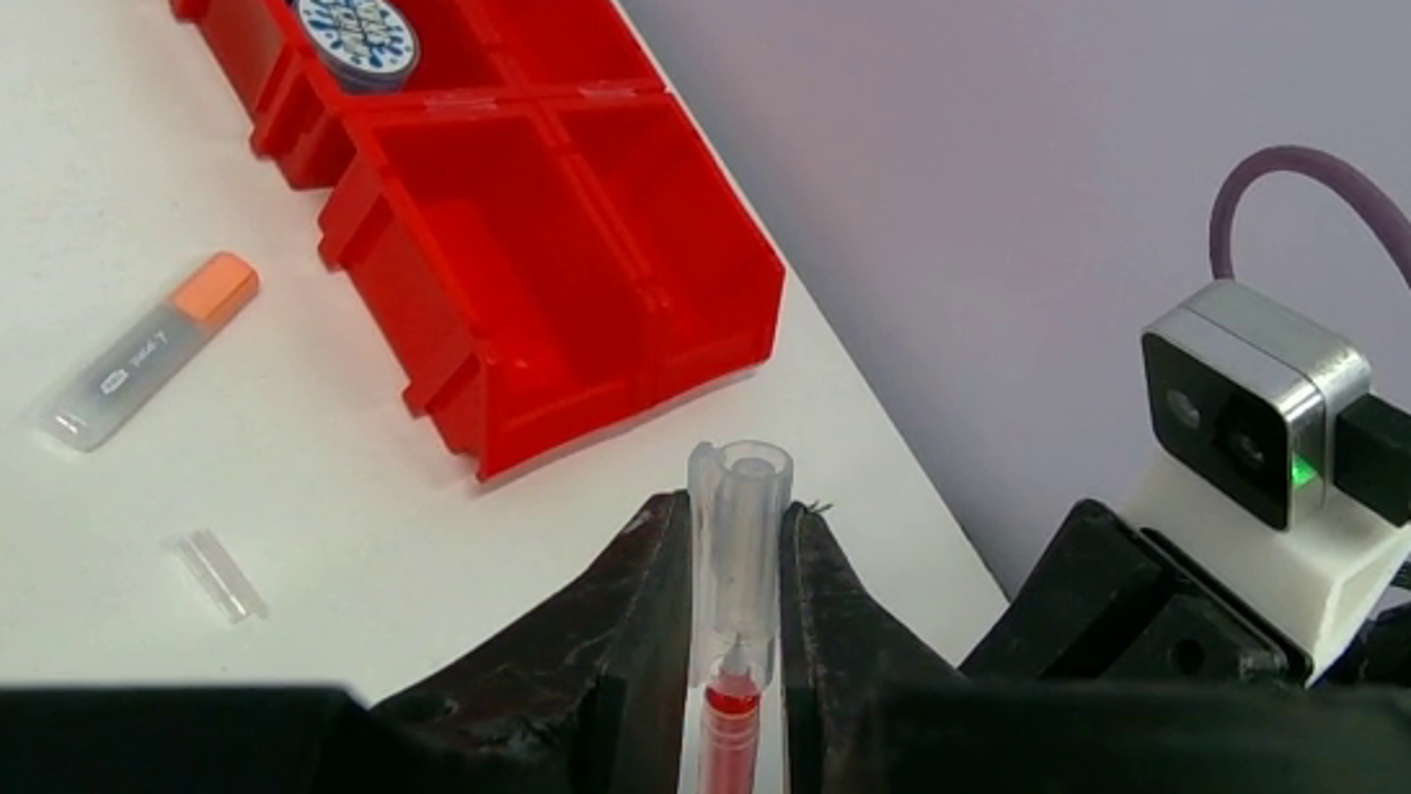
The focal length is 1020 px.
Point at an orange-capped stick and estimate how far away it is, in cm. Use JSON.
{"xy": [122, 378], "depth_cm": 41.7}
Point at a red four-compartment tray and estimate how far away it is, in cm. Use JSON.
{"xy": [554, 252], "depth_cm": 57.7}
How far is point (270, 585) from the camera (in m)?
0.430
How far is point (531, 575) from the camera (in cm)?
51.6
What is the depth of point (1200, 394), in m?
0.215
